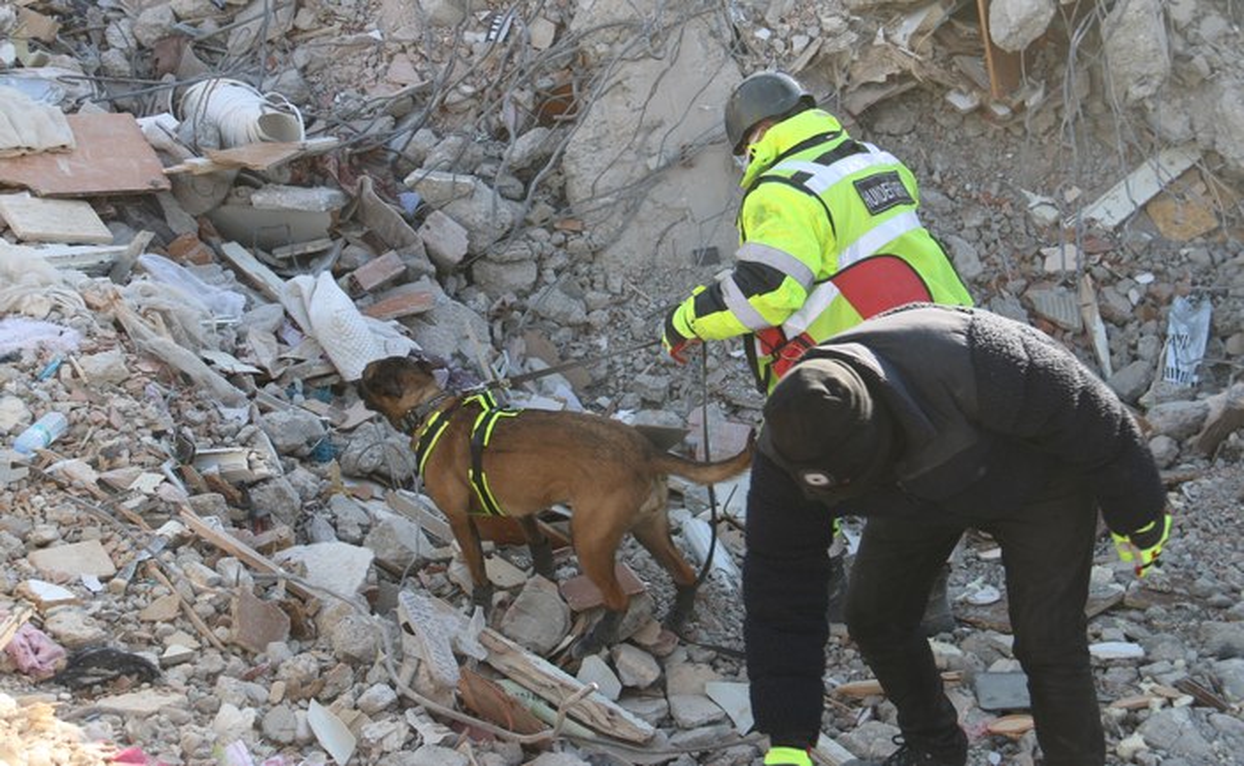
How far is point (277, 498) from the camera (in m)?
6.25
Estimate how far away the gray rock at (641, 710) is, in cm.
559.0
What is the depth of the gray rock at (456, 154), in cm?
885.9
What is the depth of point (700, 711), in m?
5.50
